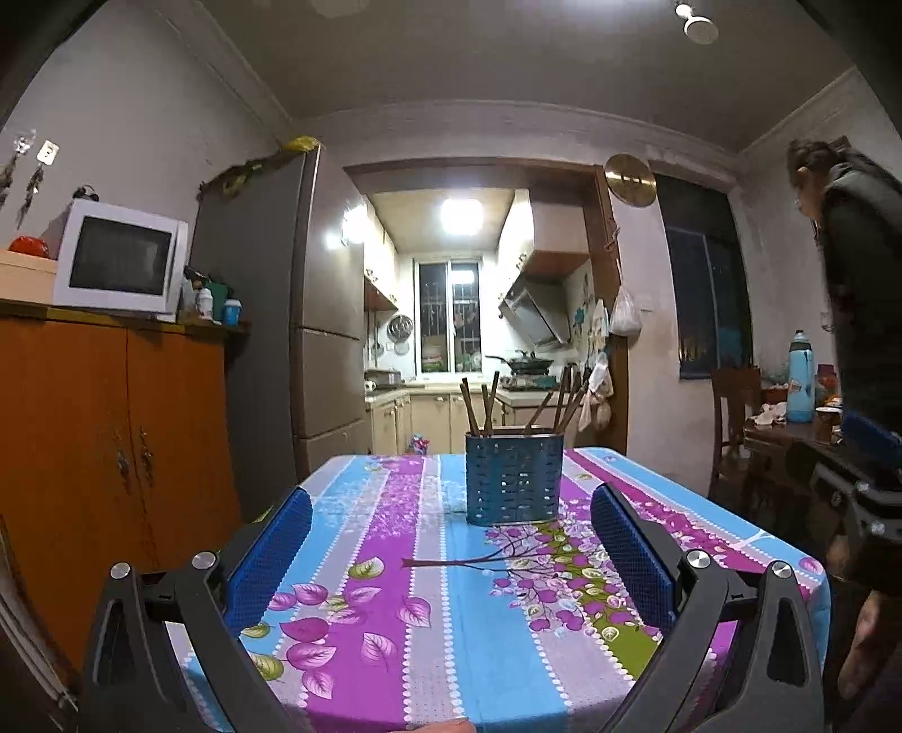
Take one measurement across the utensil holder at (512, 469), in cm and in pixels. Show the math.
True span ≈ 14.4 cm
Edge pixels: (466, 477), (561, 475)
Apparent span = sqrt((561 - 466)^2 + (477 - 475)^2) = 95 px
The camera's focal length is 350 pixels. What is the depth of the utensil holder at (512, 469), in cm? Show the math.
Distance from the camera = focal length * true span / apparent span = 350 * 14.4 / 95 = 53.1 cm
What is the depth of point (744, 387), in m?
1.562
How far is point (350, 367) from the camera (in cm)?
138.1
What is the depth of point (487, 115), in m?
1.579
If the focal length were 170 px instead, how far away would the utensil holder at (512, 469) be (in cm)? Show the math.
Distance from the camera = focal length * true span / apparent span = 170 * 14.4 / 95 = 25.8 cm
